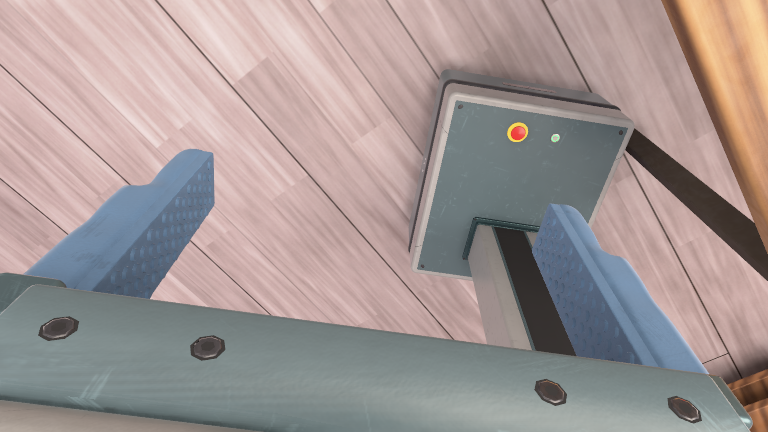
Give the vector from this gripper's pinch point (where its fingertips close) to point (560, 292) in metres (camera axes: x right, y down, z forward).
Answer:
(0.054, 0.027, -0.021)

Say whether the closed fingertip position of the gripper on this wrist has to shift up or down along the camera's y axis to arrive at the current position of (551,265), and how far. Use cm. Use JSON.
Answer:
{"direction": "down", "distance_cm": 2.0}

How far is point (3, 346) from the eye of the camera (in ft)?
0.209

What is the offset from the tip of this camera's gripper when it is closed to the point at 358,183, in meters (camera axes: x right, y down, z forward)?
(-0.077, -0.096, 1.326)

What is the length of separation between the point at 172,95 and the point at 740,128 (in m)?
1.318

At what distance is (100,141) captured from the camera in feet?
4.737

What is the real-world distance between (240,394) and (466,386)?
0.103 ft

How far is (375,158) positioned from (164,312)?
54.60 inches

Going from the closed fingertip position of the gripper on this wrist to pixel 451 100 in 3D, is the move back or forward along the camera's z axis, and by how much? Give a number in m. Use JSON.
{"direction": "forward", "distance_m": 0.931}

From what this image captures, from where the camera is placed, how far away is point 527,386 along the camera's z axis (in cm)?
7.2

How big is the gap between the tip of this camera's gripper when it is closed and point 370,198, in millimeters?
1353

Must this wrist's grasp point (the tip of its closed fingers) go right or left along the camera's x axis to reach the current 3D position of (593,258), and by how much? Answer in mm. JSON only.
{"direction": "right", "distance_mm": 59}

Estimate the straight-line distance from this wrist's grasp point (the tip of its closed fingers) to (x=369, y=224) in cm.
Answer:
139.9

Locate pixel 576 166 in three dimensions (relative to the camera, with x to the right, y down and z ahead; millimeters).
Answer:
(464, -119, 1164)

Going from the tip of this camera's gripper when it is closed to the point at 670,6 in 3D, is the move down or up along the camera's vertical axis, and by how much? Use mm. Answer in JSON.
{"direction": "up", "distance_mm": 219}

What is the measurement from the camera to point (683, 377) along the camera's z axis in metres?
0.079

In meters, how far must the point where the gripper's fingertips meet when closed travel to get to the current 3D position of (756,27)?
0.549

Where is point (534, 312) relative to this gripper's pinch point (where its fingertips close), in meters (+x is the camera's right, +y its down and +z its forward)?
(0.297, 0.194, 0.786)

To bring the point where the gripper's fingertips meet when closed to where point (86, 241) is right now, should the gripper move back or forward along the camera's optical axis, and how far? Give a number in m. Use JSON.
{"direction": "back", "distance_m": 0.059}

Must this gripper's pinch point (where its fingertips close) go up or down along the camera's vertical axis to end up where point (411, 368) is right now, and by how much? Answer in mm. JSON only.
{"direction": "down", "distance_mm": 27}
